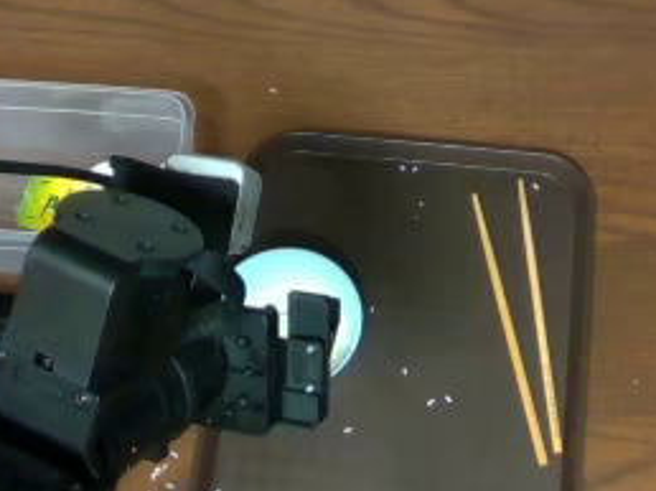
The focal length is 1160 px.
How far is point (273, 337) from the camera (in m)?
0.538
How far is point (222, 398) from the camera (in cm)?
55.7
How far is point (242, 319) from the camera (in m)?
0.538
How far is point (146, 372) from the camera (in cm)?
45.6
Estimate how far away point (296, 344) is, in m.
0.557
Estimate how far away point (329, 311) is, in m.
0.552
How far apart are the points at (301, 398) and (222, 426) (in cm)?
4.0
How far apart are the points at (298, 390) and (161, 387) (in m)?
0.085
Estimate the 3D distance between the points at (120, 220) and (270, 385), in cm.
13.0
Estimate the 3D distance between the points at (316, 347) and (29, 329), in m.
0.162
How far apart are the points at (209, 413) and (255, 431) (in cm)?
2.5
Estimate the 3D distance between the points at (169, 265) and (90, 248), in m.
0.029
